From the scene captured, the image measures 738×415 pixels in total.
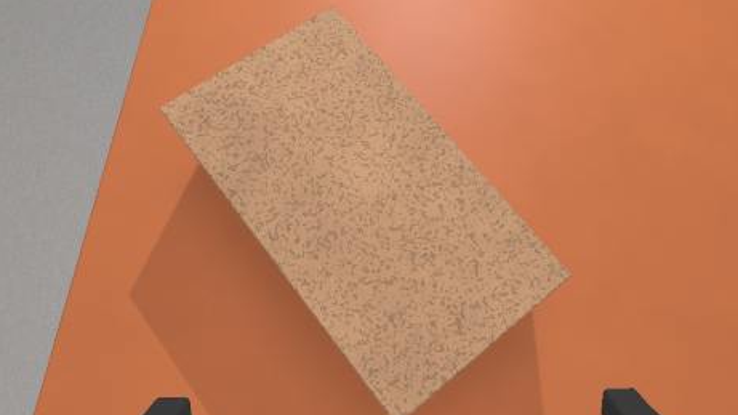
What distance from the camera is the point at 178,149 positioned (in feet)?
1.170

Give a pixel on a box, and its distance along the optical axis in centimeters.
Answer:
(365, 209), 26.7 centimeters

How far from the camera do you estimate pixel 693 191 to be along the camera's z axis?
13.64 inches

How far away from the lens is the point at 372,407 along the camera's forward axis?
0.981ft

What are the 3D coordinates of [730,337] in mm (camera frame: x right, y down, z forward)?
(241, 86, 311)

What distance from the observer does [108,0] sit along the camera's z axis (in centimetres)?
128.2

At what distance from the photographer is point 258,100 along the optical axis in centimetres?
28.9

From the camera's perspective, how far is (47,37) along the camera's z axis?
1.245 m

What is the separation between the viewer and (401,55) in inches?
15.10

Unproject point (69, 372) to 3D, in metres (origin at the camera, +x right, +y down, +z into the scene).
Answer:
(-0.177, 0.099, 0.307)

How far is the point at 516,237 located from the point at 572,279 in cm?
9.2

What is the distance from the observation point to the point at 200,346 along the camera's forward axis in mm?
312

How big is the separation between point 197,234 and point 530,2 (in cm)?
30.9

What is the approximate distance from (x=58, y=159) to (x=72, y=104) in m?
0.133
